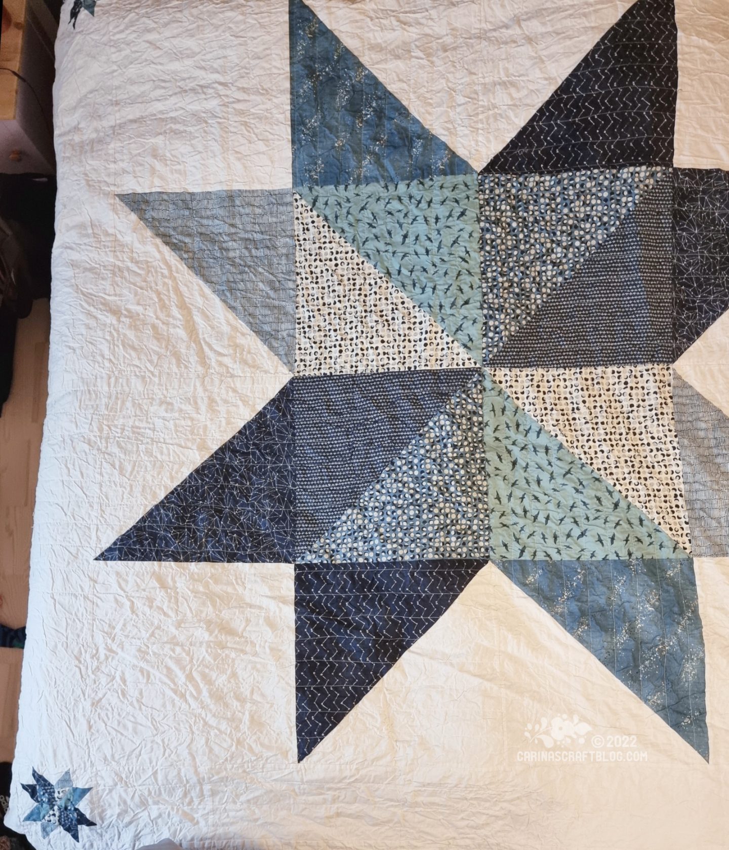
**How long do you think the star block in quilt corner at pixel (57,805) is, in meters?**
0.14

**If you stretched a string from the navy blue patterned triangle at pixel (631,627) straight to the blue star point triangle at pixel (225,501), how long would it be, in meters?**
0.80

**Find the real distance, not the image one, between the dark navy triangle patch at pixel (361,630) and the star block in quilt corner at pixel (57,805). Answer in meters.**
0.66

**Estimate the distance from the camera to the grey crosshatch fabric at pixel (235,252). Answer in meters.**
1.81

